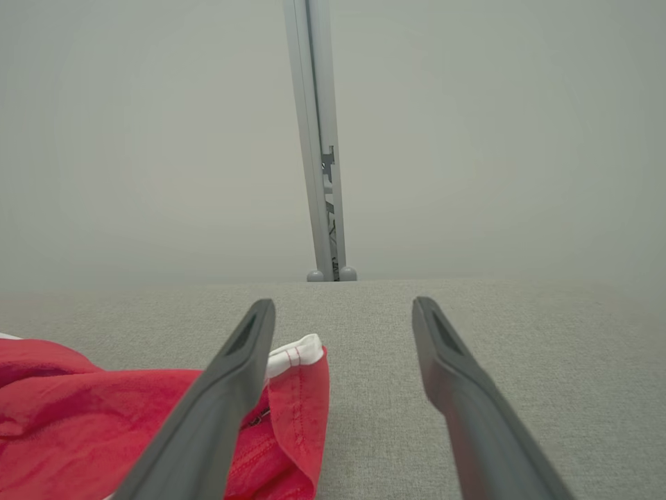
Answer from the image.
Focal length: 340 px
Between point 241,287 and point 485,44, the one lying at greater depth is point 485,44.
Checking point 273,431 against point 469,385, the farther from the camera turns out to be point 273,431.
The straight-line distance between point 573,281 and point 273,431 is 42.7 cm.
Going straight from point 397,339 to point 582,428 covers 15.6 cm.
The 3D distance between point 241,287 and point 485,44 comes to 56.3 cm.
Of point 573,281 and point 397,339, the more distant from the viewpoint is point 573,281.
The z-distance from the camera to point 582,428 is 22.1 cm.
